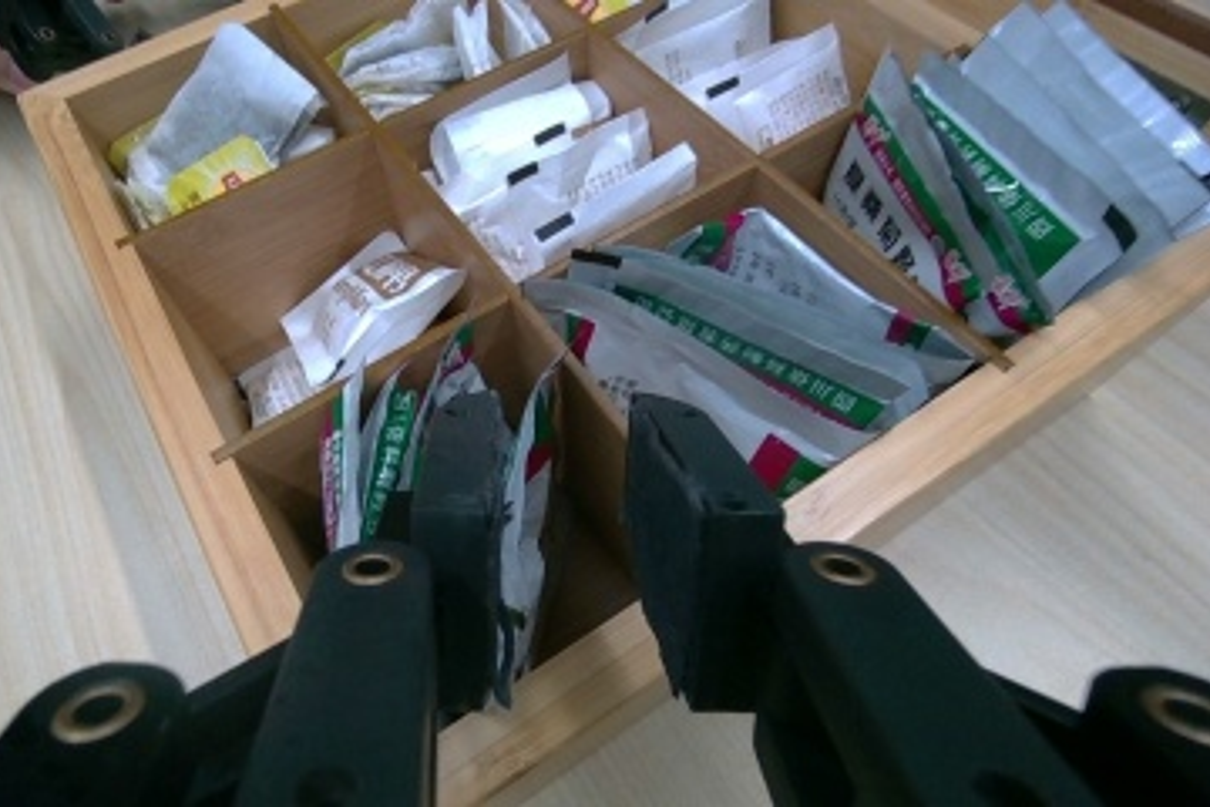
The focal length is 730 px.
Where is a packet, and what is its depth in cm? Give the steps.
Location: (384, 294)
Endpoints: (304, 364), (425, 262)
Span in the image = √((425 − 304)² + (364 − 262)²) = 158 px
True span ≈ 4.2 cm
Distance = focal length × true span ÷ span in the image = 730 × 4.2 ÷ 158 = 19.4 cm
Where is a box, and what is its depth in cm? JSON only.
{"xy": [199, 277], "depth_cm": 19.6}
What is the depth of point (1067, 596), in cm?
19.0
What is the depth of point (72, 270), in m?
0.276
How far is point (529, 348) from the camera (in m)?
0.161
